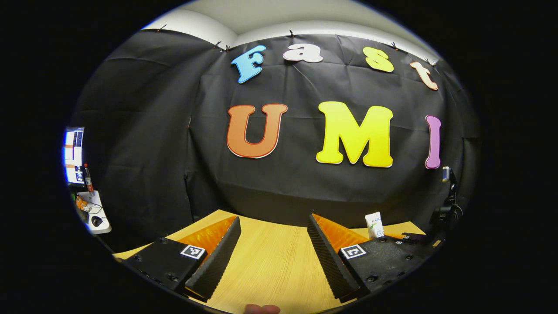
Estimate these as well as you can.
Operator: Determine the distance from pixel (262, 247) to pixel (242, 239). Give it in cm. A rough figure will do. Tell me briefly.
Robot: Around 8 cm, point to point.
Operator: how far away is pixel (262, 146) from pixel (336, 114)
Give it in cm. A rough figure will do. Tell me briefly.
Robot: My estimate is 35 cm.
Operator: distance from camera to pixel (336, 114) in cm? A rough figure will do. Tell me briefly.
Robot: Somewhere near 51 cm.
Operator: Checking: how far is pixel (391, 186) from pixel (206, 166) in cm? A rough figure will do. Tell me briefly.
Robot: That's roughly 87 cm.
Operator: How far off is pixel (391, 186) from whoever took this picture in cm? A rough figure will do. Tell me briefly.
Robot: Roughly 44 cm.
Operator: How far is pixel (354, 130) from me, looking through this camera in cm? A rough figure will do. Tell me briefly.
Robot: I'd estimate 49 cm.
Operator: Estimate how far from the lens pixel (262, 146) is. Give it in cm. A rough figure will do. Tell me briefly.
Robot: About 60 cm.
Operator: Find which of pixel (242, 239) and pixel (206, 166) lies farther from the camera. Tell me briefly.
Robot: Pixel (206, 166) sits farther back.
